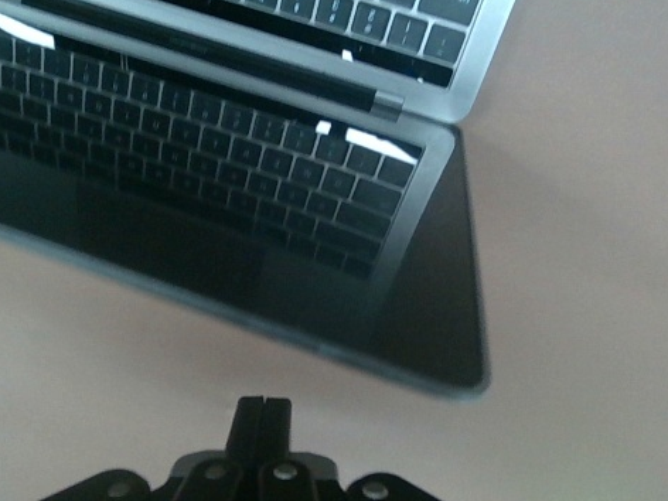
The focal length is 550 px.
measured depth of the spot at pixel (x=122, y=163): 16.2 cm
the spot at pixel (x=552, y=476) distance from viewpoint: 38.8 cm
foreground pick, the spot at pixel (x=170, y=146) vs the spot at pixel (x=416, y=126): the spot at pixel (x=170, y=146)
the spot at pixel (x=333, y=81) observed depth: 28.0 cm
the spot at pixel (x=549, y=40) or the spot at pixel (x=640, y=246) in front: the spot at pixel (x=549, y=40)
